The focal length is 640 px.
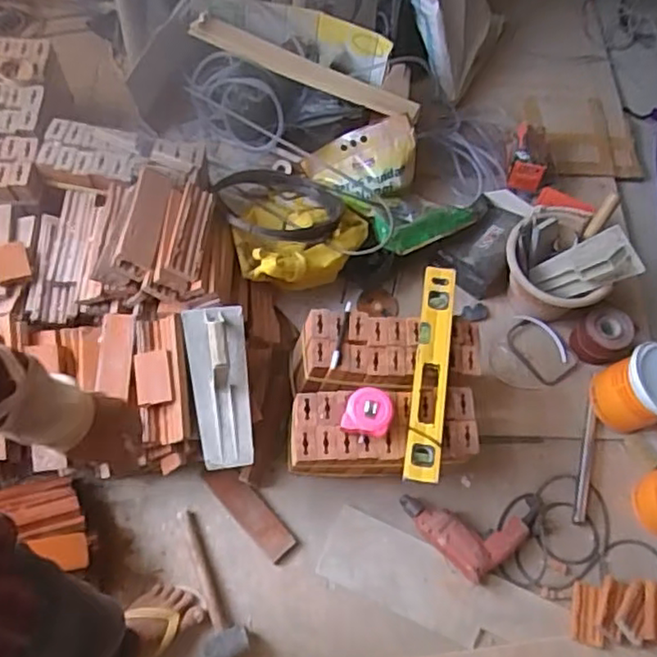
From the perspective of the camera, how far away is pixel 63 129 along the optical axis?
55.36 inches

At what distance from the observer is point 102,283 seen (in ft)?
4.078

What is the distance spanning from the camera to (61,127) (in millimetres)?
1407

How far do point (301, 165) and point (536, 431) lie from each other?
2.796ft

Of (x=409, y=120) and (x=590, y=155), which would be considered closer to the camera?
(x=409, y=120)

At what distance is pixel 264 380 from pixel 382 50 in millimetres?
897

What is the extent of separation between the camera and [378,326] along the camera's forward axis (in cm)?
128.6

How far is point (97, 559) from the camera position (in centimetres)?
126.1

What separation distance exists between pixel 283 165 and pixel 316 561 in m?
0.974

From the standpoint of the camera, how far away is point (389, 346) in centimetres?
126.6

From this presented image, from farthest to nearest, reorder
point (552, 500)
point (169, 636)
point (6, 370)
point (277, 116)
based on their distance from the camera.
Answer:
point (277, 116)
point (552, 500)
point (169, 636)
point (6, 370)

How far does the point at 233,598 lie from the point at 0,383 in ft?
2.935

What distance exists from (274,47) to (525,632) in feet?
4.818

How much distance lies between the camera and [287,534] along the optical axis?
4.283 feet

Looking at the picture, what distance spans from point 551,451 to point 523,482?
104 millimetres

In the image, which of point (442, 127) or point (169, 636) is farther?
point (442, 127)

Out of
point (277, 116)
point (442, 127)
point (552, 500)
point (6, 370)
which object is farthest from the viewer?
point (442, 127)

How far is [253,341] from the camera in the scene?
1395 mm

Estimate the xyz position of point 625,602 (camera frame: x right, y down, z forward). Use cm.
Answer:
(58.4, 53.8, 125.8)

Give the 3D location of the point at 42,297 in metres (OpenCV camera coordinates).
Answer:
(-0.575, -0.062, 1.285)

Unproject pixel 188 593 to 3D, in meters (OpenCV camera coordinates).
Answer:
(-0.271, 0.514, 1.242)

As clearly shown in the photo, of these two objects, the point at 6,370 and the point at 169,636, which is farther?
the point at 169,636

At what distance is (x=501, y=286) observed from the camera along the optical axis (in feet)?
5.139
